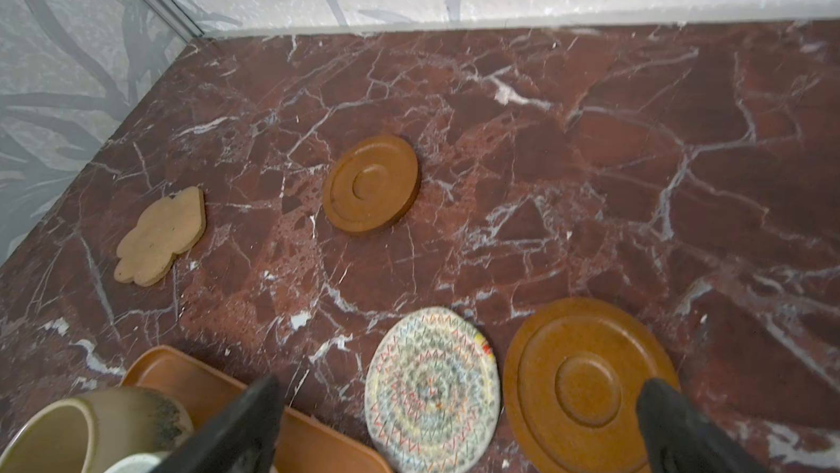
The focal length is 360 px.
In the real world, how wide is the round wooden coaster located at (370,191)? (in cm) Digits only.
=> 10.8
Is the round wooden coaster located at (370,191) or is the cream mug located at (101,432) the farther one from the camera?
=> round wooden coaster
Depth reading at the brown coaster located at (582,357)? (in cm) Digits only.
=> 24.6
